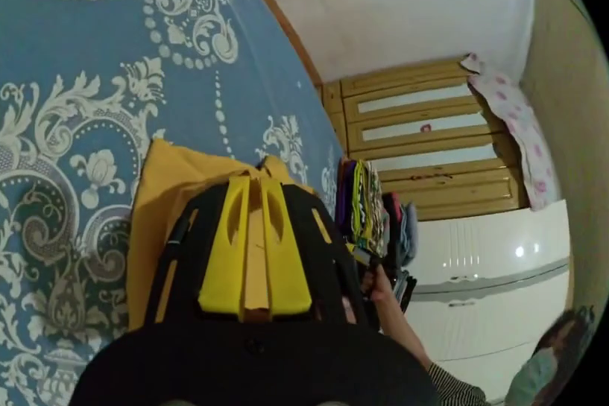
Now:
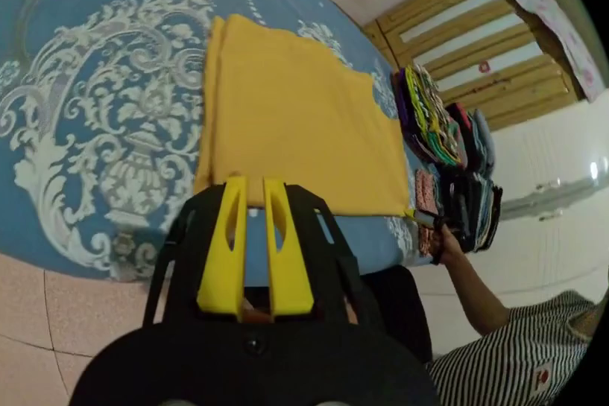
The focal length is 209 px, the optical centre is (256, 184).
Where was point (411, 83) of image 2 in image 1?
[357, 180]
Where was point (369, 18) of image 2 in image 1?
[334, 77]
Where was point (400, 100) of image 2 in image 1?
[341, 195]
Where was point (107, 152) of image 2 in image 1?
[33, 371]
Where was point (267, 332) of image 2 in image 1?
on the gripper
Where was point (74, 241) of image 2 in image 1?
out of view
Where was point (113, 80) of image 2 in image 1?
[9, 281]
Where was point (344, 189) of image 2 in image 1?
hidden
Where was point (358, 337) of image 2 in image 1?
on the gripper
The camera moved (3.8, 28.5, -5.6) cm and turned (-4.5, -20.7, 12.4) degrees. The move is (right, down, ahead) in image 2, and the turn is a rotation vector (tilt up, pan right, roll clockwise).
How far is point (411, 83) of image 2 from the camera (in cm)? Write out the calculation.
Match in image 1: (357, 180)
Lens distortion: too large to triangulate
Depth ≈ 83.5 cm
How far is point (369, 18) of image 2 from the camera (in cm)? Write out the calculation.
Match in image 1: (334, 77)
Lens distortion: too large to triangulate
Depth ≈ 220.2 cm
